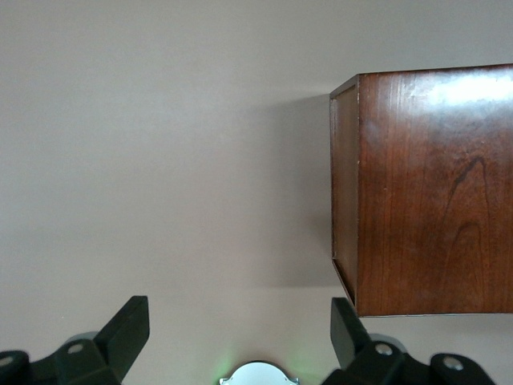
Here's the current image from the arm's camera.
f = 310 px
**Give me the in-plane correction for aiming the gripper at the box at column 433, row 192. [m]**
right 0.246 and up 0.044

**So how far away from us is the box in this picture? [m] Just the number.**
0.419

